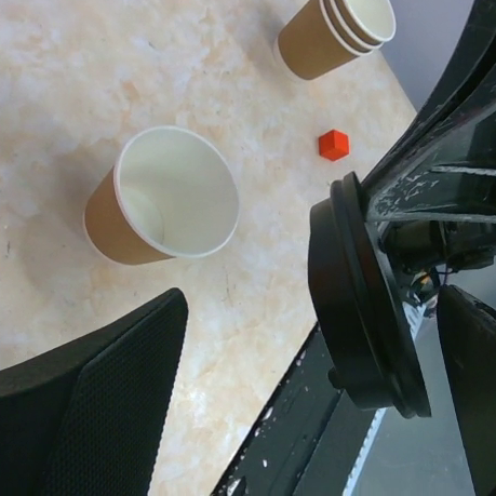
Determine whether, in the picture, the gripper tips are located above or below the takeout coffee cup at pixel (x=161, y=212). below
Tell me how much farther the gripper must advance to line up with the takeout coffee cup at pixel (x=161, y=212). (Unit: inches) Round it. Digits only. 7
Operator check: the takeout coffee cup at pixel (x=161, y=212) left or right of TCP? left
